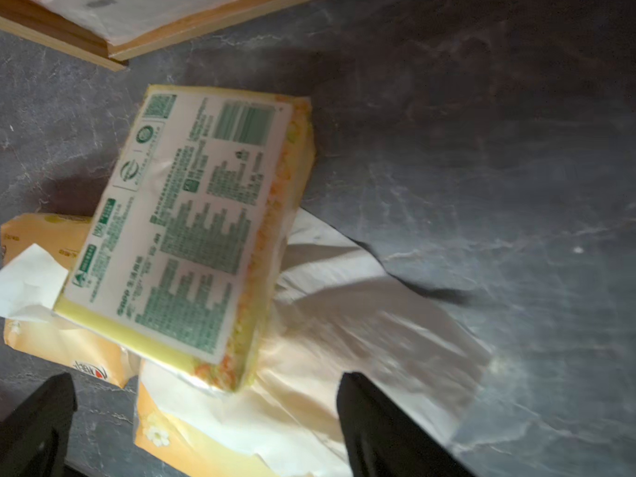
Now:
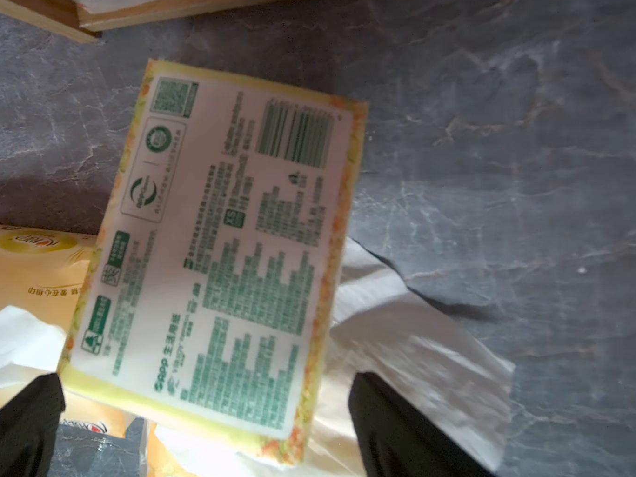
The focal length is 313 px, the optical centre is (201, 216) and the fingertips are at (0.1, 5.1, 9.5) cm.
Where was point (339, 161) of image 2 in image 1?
[278, 140]
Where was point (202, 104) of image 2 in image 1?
[177, 108]
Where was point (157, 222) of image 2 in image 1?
[136, 190]
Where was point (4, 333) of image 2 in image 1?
[31, 267]
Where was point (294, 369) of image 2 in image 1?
[227, 303]
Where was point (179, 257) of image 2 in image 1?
[148, 214]
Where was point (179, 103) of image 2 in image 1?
[161, 109]
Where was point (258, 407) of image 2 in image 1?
[194, 332]
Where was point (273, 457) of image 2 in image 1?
[204, 378]
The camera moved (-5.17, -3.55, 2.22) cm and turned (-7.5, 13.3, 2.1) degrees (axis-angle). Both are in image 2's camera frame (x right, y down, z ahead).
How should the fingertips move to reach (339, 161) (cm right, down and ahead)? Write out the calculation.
Match in image 1: (278, 140)
Lens distortion: small
Without the rotation = (278, 140) rotated by (7.5, -13.3, -2.1) degrees = (202, 96)
Shift in x = 202 - 339 = -137 px
Pixels from centre = 202 - 201 = 1 px
Depth = (focal length · move right - pixels from centre · move ahead) / shift = (313 · (-5.17) - 1 · 2.22) / (-137) = (-1618.21 - 2.22) / (-137) = -1620.43 / (-137) = 11.8 cm
Right of the camera ≈ 5.2 cm
Down from the camera ≈ -1.9 cm
Offset = (right, down, depth) - fingertips = (5.2, -1.9, 11.8) - (0.1, 5.1, 9.5) = (5.1, -7.0, 2.3) cm
Would the fingertips close on that exact spot? no
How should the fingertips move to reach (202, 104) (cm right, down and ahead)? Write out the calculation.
Match in image 1: (177, 108)
Lens distortion: small
Without the rotation = (177, 108) rotated by (7.5, -13.3, -2.1) degrees = (92, 55)
Shift in x = 92 - 202 = -110 px
Pixels from centre = 92 - 201 = -109 px
Depth = (focal length · move right - pixels from centre · move ahead) / shift = (313 · (-5.17) - (-109) · 2.22) / (-110) = (-1618.21 - (-241.98)) / (-110) = -1376.23 / (-110) = 12.5 cm
Right of the camera ≈ 0.0 cm
Down from the camera ≈ -4.2 cm
Offset = (right, down, depth) - fingertips = (0.0, -4.2, 12.5) - (0.1, 5.1, 9.5) = (-0.1, -9.3, 3.0) cm
Would the fingertips close on that exact spot? no
